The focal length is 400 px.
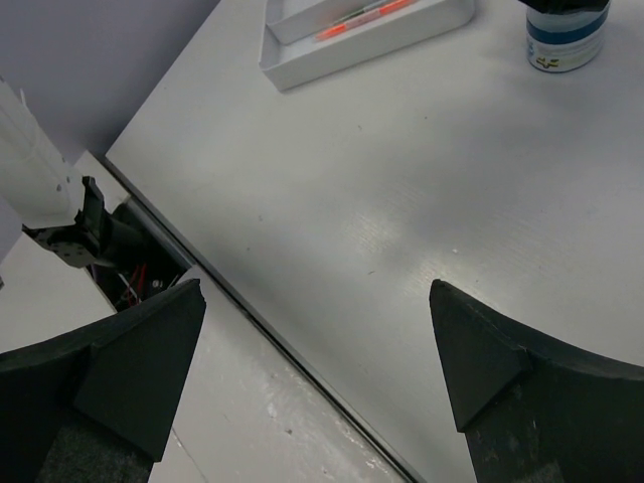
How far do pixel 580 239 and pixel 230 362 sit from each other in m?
0.351

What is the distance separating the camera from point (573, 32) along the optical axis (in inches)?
13.06

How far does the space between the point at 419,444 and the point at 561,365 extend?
0.289 metres

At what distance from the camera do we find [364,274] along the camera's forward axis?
1.286 feet

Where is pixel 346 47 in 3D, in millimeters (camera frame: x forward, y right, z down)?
(471, 19, -229)

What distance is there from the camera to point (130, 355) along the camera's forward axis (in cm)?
9.6

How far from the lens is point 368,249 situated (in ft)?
1.312

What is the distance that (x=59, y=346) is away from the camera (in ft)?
0.275

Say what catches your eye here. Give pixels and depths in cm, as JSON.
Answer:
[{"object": "orange pen", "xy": [352, 22], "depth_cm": 51.3}, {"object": "pot", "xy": [570, 35], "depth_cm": 33.4}]

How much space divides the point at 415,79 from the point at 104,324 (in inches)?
16.97

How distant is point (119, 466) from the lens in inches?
3.62

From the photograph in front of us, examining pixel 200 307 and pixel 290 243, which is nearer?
pixel 200 307

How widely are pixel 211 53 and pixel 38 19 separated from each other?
0.803 feet

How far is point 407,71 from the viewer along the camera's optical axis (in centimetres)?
45.6

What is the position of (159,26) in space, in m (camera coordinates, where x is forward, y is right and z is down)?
(0.685, -0.301, -0.372)

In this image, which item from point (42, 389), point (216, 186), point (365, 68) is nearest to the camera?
point (42, 389)

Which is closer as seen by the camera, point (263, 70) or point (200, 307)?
point (200, 307)

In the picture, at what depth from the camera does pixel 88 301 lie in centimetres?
56.4
